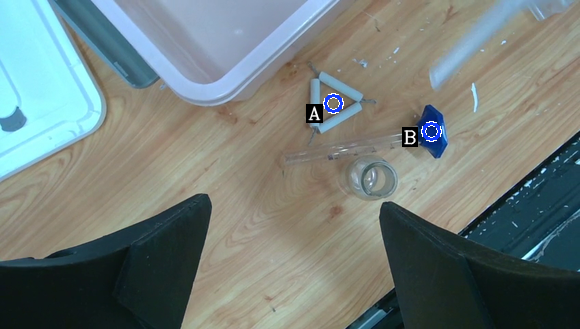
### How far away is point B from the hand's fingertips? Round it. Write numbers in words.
twenty-two centimetres

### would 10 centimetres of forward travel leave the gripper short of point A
yes

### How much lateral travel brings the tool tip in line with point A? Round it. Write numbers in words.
right: four centimetres

